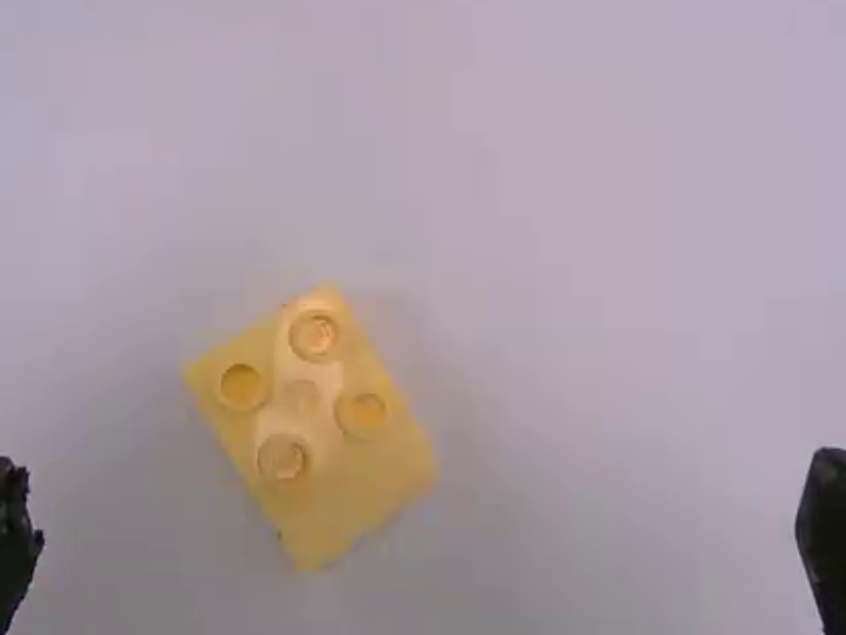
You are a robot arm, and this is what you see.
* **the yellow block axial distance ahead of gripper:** 41 millimetres
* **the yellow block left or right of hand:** Left
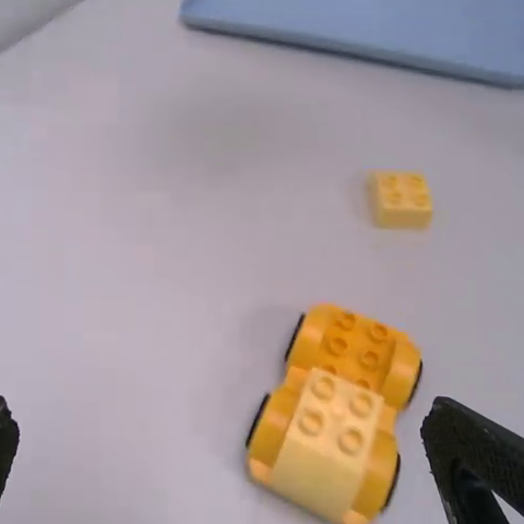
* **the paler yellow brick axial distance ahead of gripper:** 47 millimetres
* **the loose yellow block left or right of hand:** Right
